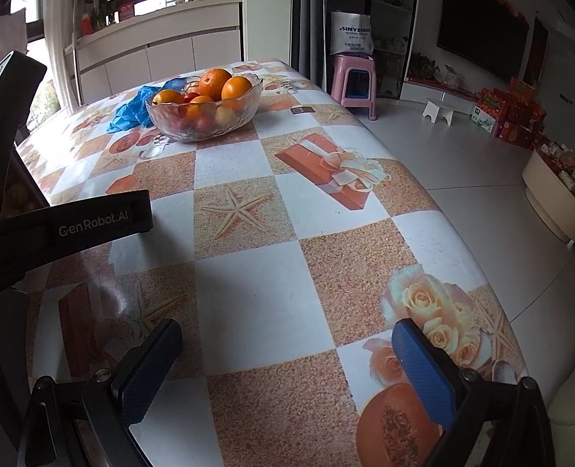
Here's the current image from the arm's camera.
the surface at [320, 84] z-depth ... 139.6 centimeters
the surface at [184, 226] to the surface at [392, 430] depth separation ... 7.9 centimeters
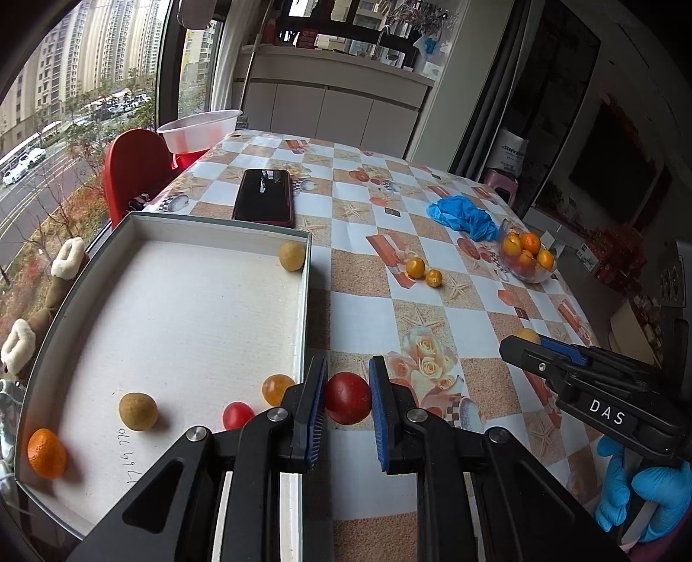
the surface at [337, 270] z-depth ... 28.0 centimeters
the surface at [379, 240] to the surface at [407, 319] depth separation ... 8.0 centimeters
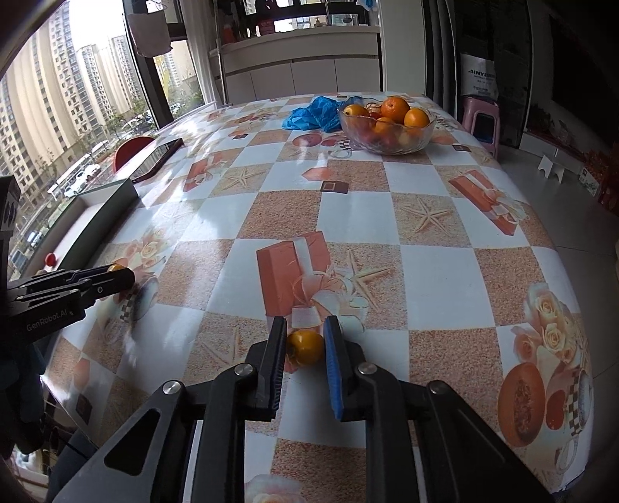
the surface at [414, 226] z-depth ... 17.2 centimeters
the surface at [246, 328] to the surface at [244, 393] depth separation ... 7.0 centimeters
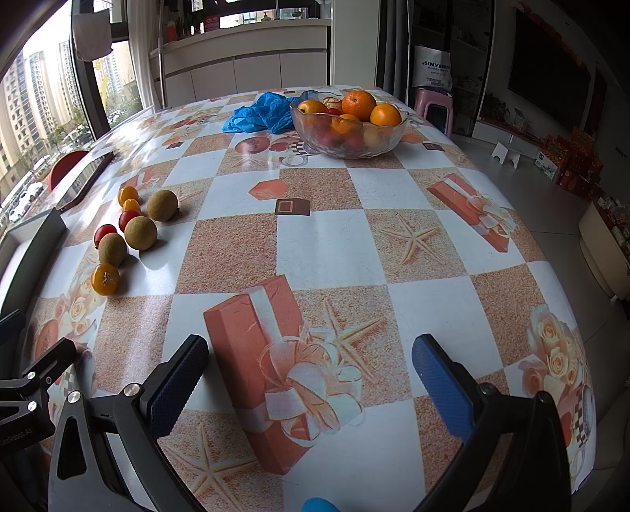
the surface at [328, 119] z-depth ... 18.0 centimeters
